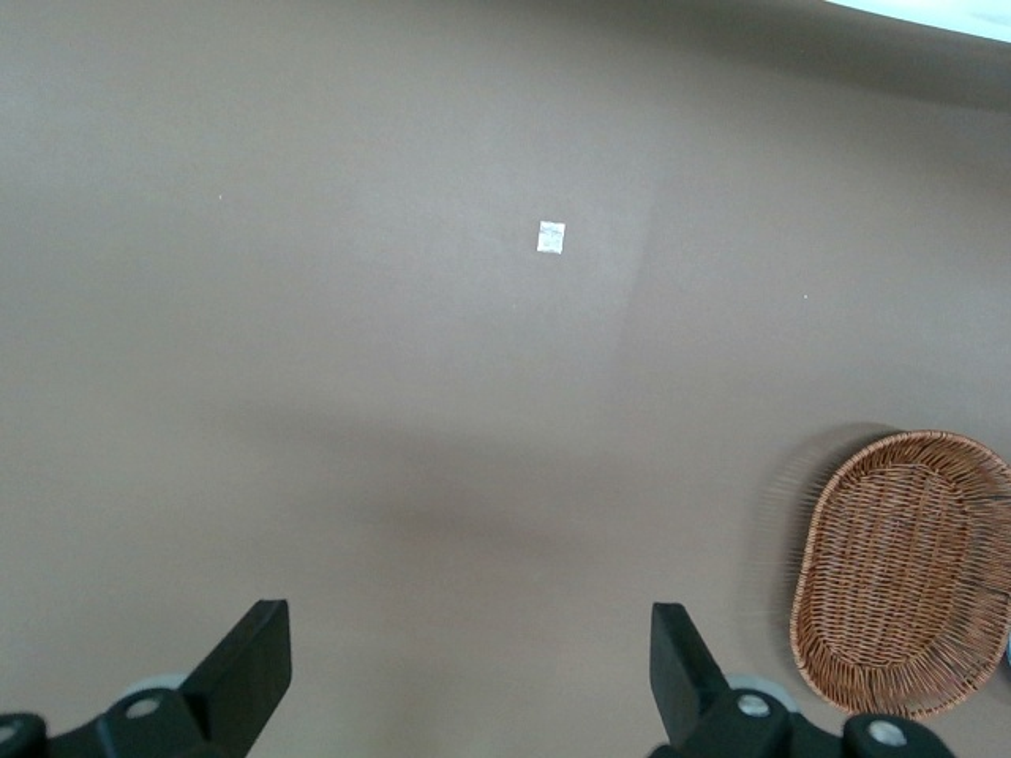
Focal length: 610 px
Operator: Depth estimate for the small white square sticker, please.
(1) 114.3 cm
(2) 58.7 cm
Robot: (2) 58.7 cm
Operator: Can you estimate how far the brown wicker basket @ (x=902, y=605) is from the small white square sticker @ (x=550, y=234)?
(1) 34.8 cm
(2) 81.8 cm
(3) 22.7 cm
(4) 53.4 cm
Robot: (4) 53.4 cm
